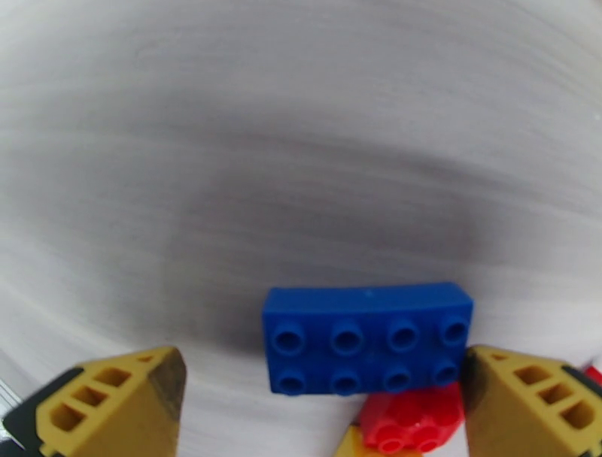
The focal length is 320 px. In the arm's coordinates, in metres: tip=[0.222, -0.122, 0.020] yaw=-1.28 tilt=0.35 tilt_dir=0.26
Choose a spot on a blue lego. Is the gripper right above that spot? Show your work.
Blue lego: at (343, 341)
Spot straight below the gripper: (323, 371)
Offset right in the image ≈ 0.006 m
Offset up in the image ≈ 0.015 m
Image right, in the arm's axes = (cos(yaw), sin(yaw)) = (cos(-1.28), sin(-1.28)) = (0.287, -0.958)
Image up, in the arm's axes = (-sin(yaw), cos(yaw)) = (0.958, 0.287)
Move = offset right × image right + offset up × image up = 0.006 × (0.287, -0.958) + 0.015 × (0.958, 0.287) = (0.016, -0.001) m
New position = tip + move = (0.222, -0.122) + (0.016, -0.001) = (0.238, -0.123) m
Length of the move = √(0.016² + (-0.001)²) = 0.016 m
Lined up (within 0.02 m)? 0.016 < 0.02, so yes
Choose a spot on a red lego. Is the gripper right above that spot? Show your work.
Red lego: at (410, 419)
Spot straight below the gripper: (323, 371)
Offset right in the image ≈ 0.030 m
Offset up in the image ≈ -0.021 m
Image right, in the arm's axes = (cos(yaw), sin(yaw)) = (cos(-1.28), sin(-1.28)) = (0.287, -0.958)
Image up, in the arm's axes = (-sin(yaw), cos(yaw)) = (0.958, 0.287)
Move = offset right × image right + offset up × image up = 0.030 × (0.287, -0.958) + (-0.021) × (0.958, 0.287) = (-0.012, -0.035) m
New position = tip + move = (0.222, -0.122) + (-0.012, -0.035) = (0.210, -0.157) m
Length of the move = √((-0.012)² + (-0.035)²) = 0.037 m
Lined up (within 0.02 m)? 0.037 ≥ 0.02, so no
